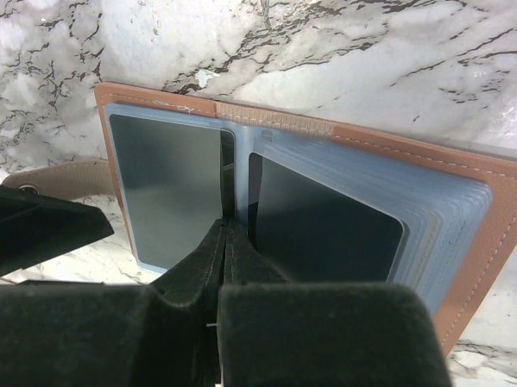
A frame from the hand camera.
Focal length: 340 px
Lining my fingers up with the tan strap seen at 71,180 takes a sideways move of 0.082 m left.
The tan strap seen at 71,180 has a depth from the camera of 0.172 m.
